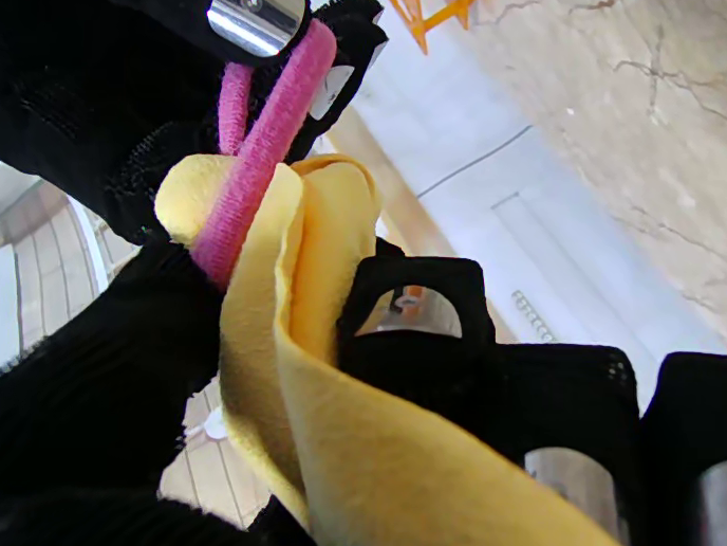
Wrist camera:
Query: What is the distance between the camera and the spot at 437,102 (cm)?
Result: 57.0 centimeters.
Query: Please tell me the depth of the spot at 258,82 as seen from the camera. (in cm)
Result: 11.9 centimeters.
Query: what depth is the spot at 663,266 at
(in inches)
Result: 15.8 inches.
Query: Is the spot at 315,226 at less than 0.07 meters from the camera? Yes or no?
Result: No.
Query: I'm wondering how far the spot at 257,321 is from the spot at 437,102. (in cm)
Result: 51.6 centimeters.
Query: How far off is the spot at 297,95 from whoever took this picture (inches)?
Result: 4.5 inches.
